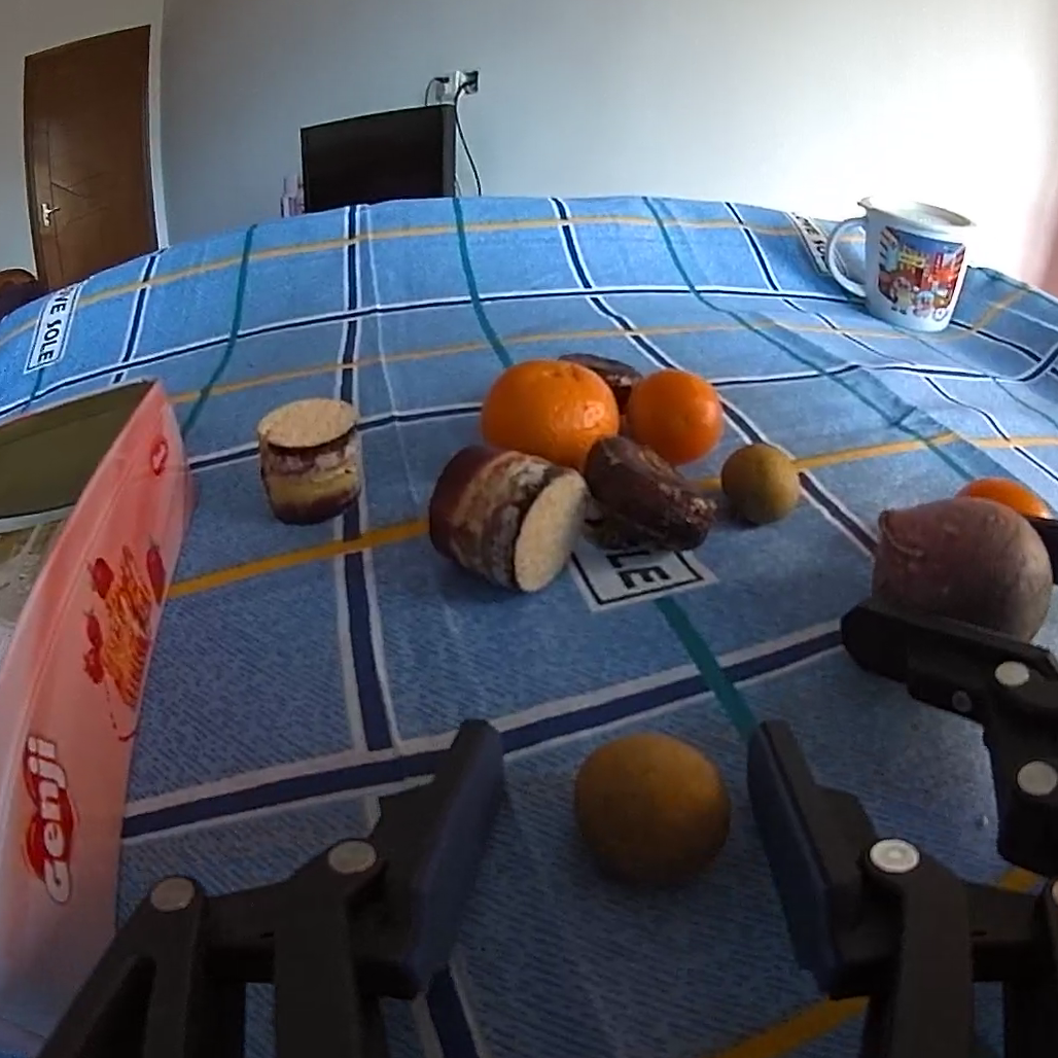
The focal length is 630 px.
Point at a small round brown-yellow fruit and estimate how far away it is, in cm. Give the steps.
Position in the image: (649, 800)
Edges: (582, 835), (723, 783)
Size in the image = √((723 − 582)² + (835 − 783)²) = 150 px
Actual size ≈ 2.6 cm
Distance from the camera = focal length × actual size / size in the image = 630 × 2.6 / 150 = 10.9 cm
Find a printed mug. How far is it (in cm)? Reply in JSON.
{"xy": [912, 247], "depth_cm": 39.0}
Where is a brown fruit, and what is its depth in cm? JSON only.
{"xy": [963, 558], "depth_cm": 12.7}
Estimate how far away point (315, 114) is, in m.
1.658
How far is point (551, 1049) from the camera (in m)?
0.079
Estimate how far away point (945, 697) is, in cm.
11.9
